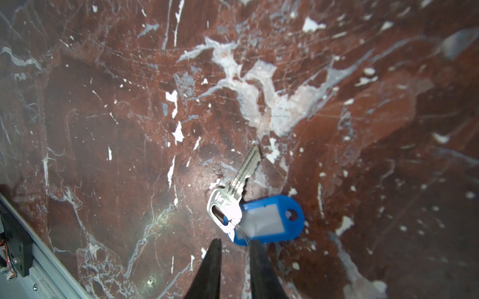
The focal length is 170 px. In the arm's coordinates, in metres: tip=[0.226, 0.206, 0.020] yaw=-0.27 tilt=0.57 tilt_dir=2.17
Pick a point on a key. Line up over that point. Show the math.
Key: at (241, 176)
Spot straight below the gripper: (238, 237)
Gap right in the picture ≈ 0.000 m
Gap up in the picture ≈ 0.035 m
Picture right, in the arm's axes = (cos(yaw), sin(yaw)) = (cos(-0.27), sin(-0.27)) = (0.964, -0.267)
Picture up, in the arm's axes = (-sin(yaw), cos(yaw)) = (0.267, 0.964)
Move = gap right · picture right + gap up · picture up = 0.000 · (0.964, -0.267) + 0.035 · (0.267, 0.964) = (0.009, 0.034) m
Goal = tip + move = (0.226, 0.206) + (0.009, 0.034) = (0.235, 0.240) m
Distance to move = √(0.009² + 0.034²) = 0.035 m
Lined up to begin with (within 0.02 m)? 0.035 ≥ 0.02, so no
